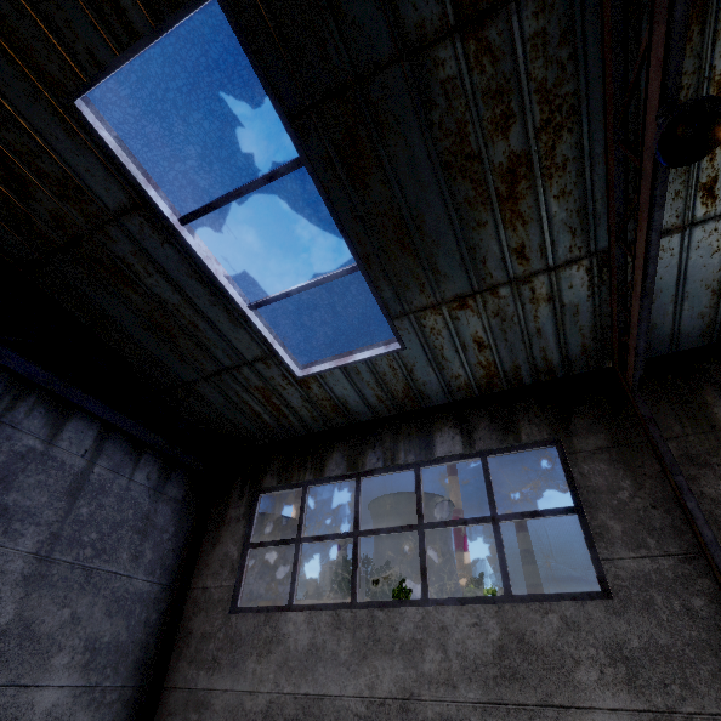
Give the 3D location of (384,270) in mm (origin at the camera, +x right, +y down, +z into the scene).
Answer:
(319, -1189, 5117)

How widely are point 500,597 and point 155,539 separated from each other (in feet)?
18.8

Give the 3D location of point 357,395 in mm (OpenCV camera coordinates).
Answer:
(-44, 618, 6949)

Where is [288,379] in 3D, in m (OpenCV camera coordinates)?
(-1.25, 0.33, 6.79)

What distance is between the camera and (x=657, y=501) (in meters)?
4.71

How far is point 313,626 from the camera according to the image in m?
5.62

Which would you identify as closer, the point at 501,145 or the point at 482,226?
the point at 501,145

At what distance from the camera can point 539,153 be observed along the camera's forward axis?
13.2 feet

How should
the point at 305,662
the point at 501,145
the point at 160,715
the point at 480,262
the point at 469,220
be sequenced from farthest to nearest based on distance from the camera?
the point at 160,715 > the point at 305,662 > the point at 480,262 > the point at 469,220 > the point at 501,145

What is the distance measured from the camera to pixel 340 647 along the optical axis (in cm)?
530

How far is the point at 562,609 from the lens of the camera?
4.50 m

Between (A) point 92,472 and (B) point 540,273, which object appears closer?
(B) point 540,273

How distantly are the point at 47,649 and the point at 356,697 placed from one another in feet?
13.4

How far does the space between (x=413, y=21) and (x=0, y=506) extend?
7.20 metres

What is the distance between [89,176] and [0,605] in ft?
17.4

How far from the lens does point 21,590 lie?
499 cm

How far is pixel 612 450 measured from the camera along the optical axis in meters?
5.27

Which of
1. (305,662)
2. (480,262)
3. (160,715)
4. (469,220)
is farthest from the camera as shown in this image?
(160,715)

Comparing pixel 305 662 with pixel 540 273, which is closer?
pixel 540 273

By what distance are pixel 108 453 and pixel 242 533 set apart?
8.81 feet

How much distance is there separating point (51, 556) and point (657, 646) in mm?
7516

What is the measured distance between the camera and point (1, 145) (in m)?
4.40

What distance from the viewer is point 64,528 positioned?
18.4ft
